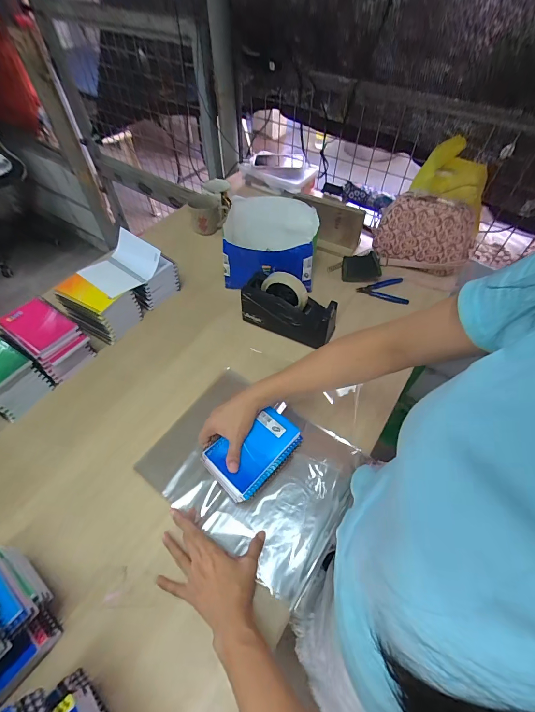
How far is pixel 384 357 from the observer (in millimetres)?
411

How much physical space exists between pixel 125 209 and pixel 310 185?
1.508 m

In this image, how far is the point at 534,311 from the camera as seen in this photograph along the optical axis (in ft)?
0.727

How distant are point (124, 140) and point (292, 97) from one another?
3.571 feet

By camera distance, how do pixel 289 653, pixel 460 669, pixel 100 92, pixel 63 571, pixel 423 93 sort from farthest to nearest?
pixel 100 92, pixel 423 93, pixel 289 653, pixel 63 571, pixel 460 669

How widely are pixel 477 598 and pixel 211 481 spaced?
0.441 m

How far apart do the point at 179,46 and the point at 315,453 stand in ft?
4.126

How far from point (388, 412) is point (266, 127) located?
1.208 m

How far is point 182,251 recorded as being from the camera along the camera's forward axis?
78.9 cm

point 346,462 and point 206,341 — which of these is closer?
point 346,462

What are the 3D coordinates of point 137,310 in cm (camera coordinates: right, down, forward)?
(-30.0, -10.3, 73.6)

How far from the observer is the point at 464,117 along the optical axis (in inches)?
34.98

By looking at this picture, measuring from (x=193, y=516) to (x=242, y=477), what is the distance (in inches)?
4.62

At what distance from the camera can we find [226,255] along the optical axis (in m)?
0.757

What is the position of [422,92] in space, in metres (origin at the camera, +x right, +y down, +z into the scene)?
(0.423, -0.718, 0.895)

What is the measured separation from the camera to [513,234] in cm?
97.3

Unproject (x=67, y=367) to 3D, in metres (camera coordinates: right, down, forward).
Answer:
(-0.407, 0.025, 0.648)

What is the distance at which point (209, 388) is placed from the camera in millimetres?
635

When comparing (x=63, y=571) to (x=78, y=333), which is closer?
(x=63, y=571)

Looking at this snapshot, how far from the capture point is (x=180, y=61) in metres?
1.065

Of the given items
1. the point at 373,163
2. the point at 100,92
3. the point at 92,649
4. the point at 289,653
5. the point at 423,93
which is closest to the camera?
the point at 92,649

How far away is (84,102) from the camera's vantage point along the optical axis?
160.3 centimetres

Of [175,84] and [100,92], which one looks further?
[100,92]
